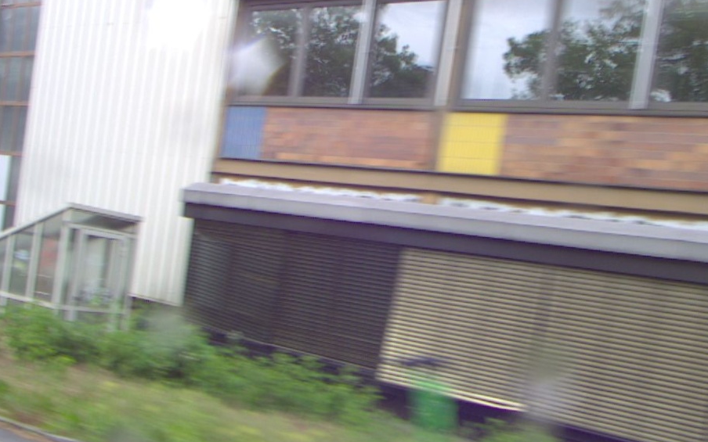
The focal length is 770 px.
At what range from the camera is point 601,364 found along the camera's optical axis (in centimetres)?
1024

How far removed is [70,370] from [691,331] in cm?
766

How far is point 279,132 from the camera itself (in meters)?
14.8

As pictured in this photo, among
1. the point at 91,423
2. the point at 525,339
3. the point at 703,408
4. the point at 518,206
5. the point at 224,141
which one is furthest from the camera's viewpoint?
the point at 224,141

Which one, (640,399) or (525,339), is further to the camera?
(525,339)

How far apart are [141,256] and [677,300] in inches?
434

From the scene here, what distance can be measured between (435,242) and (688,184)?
3.70 m

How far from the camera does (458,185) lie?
1250 centimetres

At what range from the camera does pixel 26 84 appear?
65.0ft

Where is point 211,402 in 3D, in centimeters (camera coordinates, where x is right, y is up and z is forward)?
(-154, -189, 827)

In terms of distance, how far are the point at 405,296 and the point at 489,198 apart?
2022 millimetres

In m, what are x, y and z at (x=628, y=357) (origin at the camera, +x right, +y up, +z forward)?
(3.70, -1.76, 10.05)

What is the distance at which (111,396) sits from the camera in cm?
821

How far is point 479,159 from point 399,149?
155cm

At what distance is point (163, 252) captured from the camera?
16.2 metres

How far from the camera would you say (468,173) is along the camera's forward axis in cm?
1244

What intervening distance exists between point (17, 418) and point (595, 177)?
8.13 metres

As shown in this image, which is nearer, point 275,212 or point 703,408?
point 703,408

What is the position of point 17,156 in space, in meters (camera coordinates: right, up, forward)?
(-8.19, 1.44, 19.81)

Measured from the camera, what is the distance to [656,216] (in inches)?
422

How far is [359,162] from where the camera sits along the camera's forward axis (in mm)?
13700

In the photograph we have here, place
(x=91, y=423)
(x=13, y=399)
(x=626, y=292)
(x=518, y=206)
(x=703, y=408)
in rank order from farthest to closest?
(x=518, y=206), (x=626, y=292), (x=703, y=408), (x=13, y=399), (x=91, y=423)

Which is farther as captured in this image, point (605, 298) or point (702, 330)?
point (605, 298)
